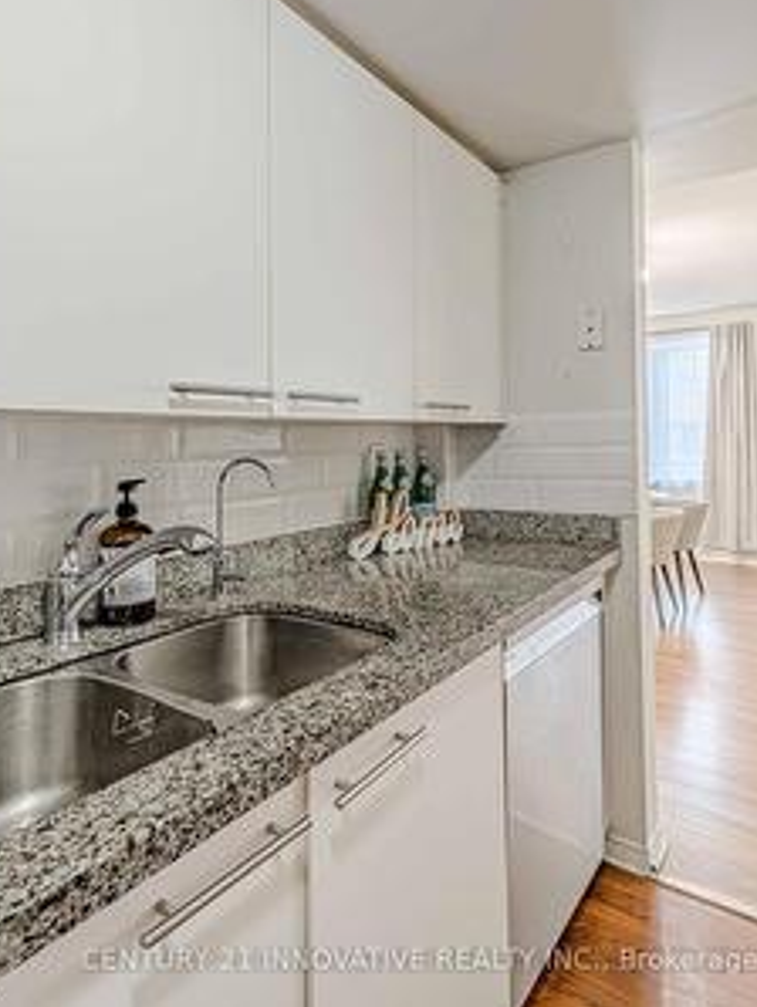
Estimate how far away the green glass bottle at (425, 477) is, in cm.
201.4
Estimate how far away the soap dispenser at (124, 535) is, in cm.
116.7
